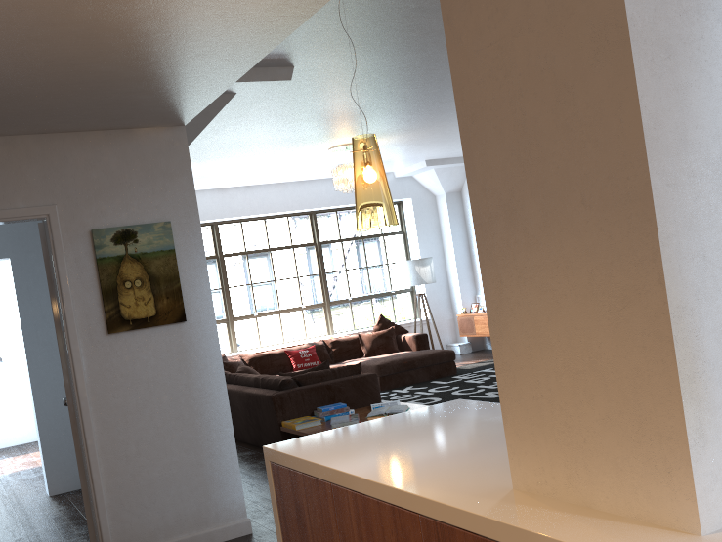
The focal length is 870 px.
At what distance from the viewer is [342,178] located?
10206 millimetres

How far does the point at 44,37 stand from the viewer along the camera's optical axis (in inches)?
129

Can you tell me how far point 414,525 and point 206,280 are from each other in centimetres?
323

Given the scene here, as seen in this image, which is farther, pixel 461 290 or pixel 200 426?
pixel 461 290

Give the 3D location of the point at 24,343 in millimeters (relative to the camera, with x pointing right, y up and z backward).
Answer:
(-2839, -613, -7371)

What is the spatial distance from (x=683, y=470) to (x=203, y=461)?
3927 millimetres

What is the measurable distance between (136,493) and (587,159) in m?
3.96

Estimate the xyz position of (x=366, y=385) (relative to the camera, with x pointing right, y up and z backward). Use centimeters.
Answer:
(5, -104, -786)

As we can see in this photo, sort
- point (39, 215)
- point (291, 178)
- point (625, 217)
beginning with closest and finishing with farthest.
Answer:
point (625, 217)
point (39, 215)
point (291, 178)

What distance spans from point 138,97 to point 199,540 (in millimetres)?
2566

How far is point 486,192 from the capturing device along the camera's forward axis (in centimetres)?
208

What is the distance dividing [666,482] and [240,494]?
3.93 metres

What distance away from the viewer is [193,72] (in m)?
4.09

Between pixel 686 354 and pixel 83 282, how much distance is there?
156 inches

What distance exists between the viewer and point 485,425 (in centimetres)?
302

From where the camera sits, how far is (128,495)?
4.95m

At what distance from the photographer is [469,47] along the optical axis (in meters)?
2.06

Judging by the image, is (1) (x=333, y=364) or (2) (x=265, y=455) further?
(1) (x=333, y=364)

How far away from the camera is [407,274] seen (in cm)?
1304

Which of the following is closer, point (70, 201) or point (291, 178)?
point (70, 201)

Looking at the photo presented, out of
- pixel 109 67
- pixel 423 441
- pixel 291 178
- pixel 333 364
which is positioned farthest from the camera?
pixel 291 178

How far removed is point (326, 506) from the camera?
2.80 m

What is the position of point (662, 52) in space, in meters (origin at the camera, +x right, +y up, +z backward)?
(0.57, 0.41, -1.65)
